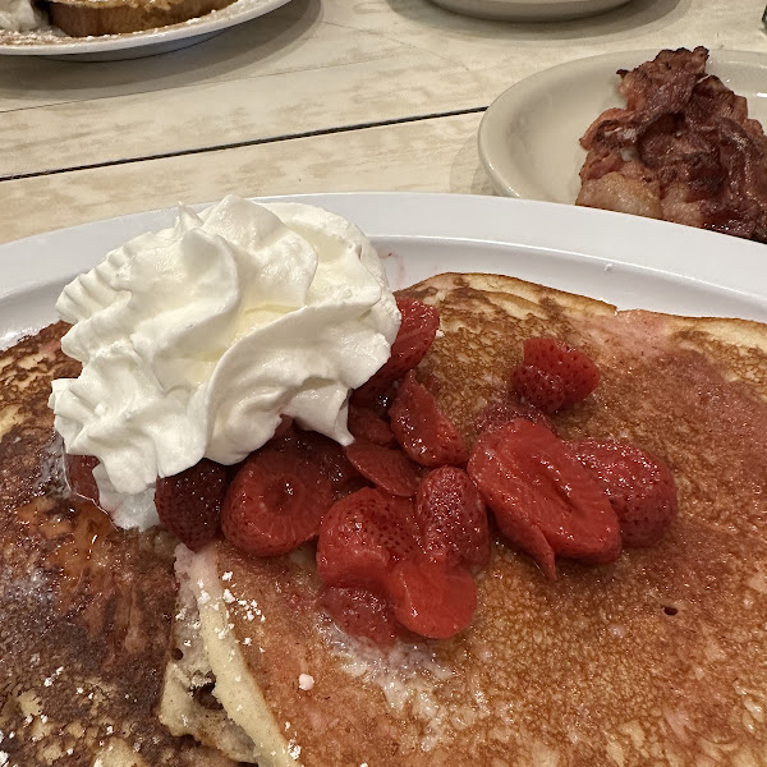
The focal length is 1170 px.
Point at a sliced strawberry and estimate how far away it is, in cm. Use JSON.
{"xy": [543, 496], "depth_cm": 22.2}
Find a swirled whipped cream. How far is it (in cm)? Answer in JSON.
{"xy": [217, 343], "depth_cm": 21.7}
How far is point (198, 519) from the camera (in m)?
0.221
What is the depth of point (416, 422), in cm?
23.4
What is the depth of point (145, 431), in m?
0.217
